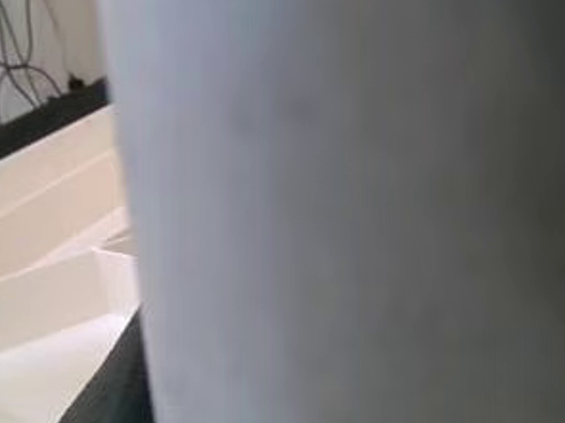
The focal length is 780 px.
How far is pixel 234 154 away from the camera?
0.167 ft

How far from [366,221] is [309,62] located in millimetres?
11

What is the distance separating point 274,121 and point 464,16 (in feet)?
0.04

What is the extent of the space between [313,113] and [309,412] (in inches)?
0.86

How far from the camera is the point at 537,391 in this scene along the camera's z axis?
0.168 ft

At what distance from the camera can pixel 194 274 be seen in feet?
0.19

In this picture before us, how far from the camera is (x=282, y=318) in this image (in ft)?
0.18

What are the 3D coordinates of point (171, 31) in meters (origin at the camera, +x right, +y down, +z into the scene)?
(-0.007, -0.012, 0.050)

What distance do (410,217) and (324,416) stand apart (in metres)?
0.02

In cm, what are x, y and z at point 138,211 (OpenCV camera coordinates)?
(-1.1, 0.0, 5.9)

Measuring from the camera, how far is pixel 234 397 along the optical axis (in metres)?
0.06

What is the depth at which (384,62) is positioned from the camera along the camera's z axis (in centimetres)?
4.5

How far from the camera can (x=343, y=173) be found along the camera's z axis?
48 mm

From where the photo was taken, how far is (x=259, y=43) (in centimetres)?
4.7

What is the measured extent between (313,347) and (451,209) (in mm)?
14

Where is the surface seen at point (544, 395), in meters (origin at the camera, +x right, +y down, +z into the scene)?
(0.018, 0.012, 0.051)

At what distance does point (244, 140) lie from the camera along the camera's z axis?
0.05 m
